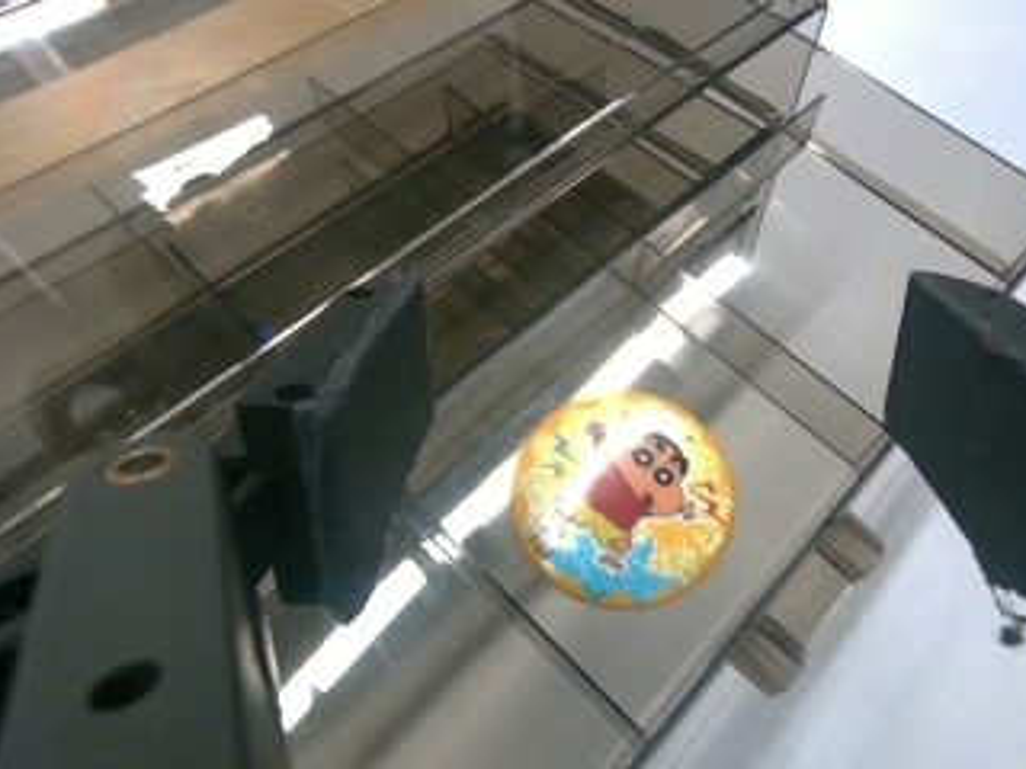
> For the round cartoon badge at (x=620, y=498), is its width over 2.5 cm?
yes
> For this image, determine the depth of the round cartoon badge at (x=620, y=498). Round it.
Somewhere near 13 cm.
